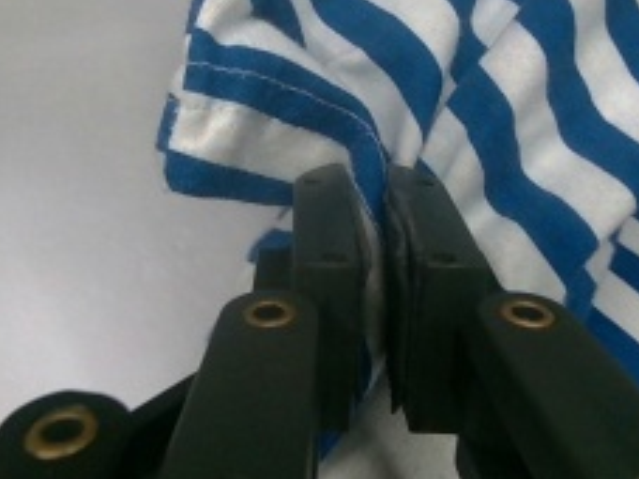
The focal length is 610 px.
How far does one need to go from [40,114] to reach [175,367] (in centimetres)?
9.6

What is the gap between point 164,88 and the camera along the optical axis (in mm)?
189

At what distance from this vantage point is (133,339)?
0.15 metres

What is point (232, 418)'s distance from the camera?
0.06 meters

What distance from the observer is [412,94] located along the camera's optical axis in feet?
0.45

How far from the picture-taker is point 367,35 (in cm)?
14.3

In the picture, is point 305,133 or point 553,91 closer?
point 305,133

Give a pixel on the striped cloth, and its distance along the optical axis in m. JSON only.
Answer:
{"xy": [564, 46], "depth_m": 0.137}

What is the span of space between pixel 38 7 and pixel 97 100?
56mm

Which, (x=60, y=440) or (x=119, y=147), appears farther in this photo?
(x=119, y=147)

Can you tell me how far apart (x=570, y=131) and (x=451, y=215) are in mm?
64

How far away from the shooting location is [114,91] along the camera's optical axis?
191mm

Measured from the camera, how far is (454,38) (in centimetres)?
14.6

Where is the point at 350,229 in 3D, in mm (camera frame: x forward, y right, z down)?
(87, 4, -1)

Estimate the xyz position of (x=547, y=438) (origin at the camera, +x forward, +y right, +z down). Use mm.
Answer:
(56, 20, 18)

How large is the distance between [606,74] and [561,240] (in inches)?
1.61

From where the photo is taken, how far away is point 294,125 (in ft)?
0.35

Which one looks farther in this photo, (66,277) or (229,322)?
(66,277)
